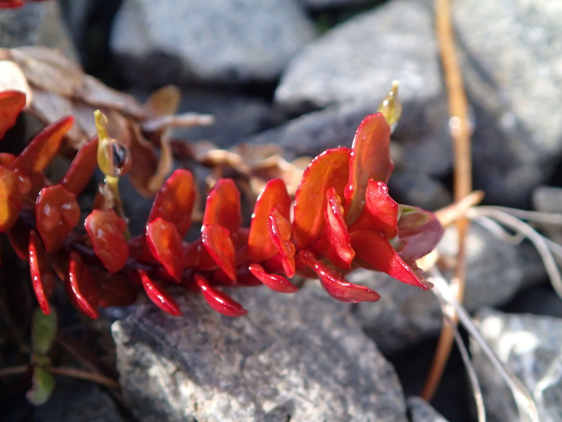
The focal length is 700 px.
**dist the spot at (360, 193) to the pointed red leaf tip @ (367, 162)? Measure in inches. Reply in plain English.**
The spot at (360, 193) and the pointed red leaf tip @ (367, 162) are 0.1in apart.

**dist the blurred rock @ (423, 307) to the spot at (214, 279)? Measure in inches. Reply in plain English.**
The blurred rock @ (423, 307) and the spot at (214, 279) are 1.5in apart.

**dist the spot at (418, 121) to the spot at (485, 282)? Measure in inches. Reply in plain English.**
The spot at (418, 121) and the spot at (485, 282) are 1.0in apart.

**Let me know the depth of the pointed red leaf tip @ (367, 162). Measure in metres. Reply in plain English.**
The camera is separated from the pointed red leaf tip @ (367, 162) by 0.059m.

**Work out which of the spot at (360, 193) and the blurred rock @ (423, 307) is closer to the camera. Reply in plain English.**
In the comparison between the spot at (360, 193) and the blurred rock @ (423, 307), the closer to the camera is the spot at (360, 193).

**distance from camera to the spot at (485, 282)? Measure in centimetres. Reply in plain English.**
Seen from the camera, the spot at (485, 282) lies at a depth of 9.6cm.

